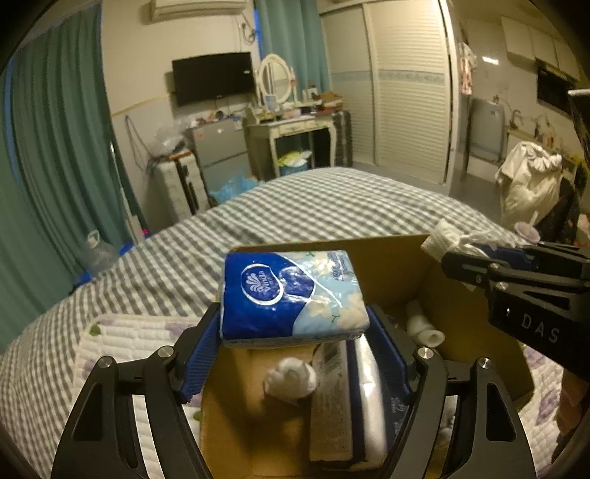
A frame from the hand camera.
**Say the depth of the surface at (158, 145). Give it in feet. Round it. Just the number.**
4

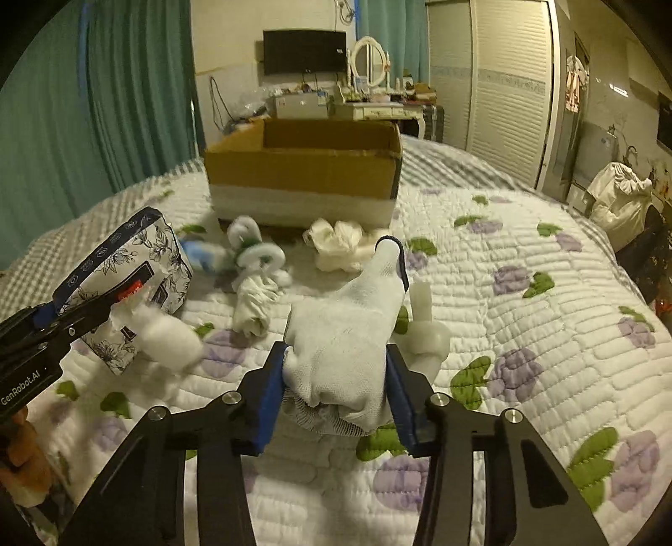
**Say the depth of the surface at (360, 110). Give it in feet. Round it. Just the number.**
6

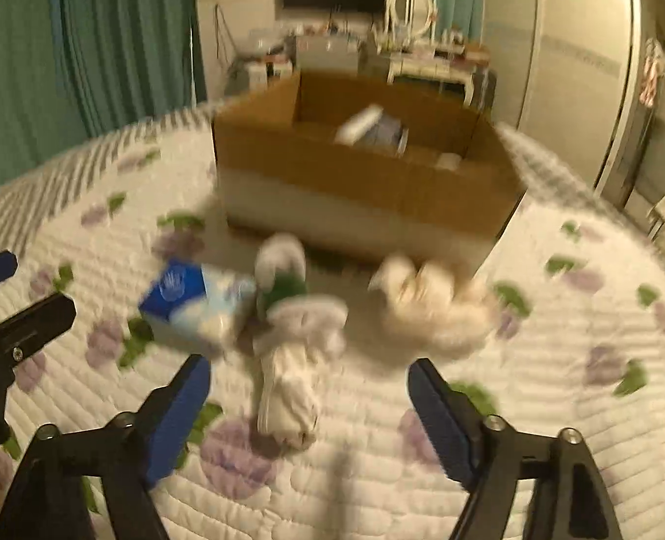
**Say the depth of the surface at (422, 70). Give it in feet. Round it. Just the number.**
5

